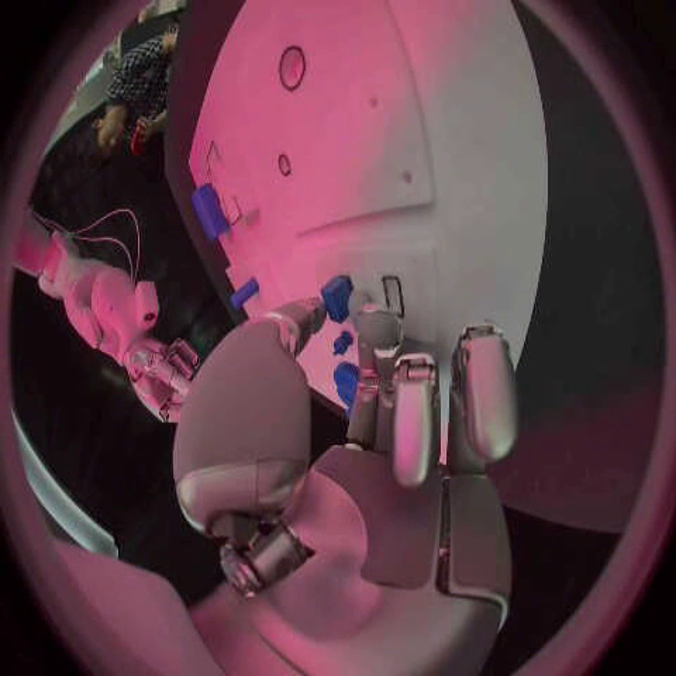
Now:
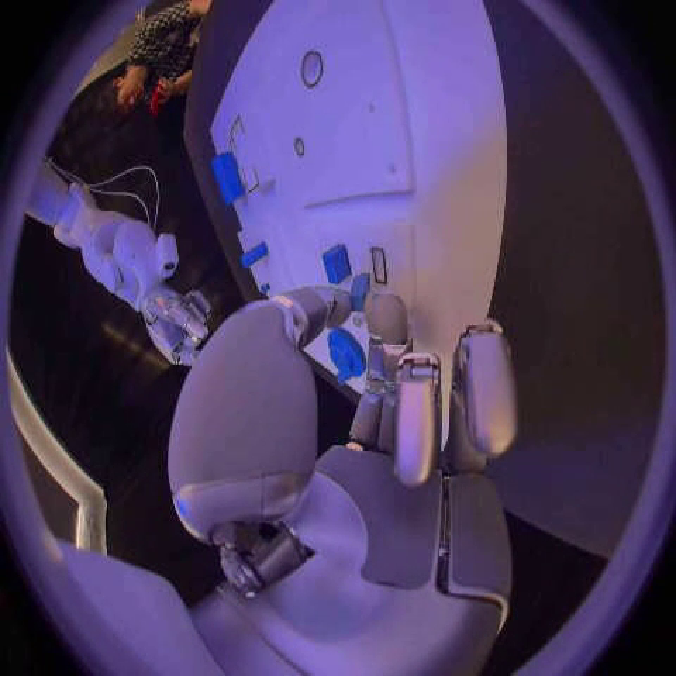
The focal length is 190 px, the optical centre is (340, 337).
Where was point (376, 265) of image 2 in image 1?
[390, 296]
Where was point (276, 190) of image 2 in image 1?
[262, 220]
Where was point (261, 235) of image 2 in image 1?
[250, 271]
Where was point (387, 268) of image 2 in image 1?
[404, 298]
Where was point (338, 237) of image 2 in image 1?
[341, 266]
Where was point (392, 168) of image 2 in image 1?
[405, 176]
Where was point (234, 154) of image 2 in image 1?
[213, 185]
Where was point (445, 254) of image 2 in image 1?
[475, 275]
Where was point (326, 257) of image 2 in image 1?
[326, 289]
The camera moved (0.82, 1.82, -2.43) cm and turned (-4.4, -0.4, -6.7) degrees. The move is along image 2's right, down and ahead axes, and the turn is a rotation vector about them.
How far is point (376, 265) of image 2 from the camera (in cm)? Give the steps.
Same point in image 1: (390, 296)
Lens distortion: too large to triangulate
Depth ≈ 14.2 cm
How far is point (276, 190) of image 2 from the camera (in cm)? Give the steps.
Same point in image 1: (262, 220)
Lens distortion: too large to triangulate
Depth ≈ 18.1 cm
